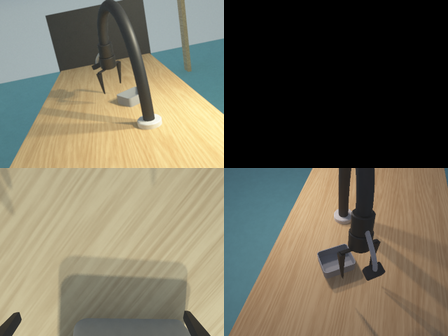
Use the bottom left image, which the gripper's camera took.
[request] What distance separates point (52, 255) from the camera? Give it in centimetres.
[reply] 16.1cm
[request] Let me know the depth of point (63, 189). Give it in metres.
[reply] 0.148m
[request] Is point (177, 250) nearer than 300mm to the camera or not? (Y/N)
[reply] Y
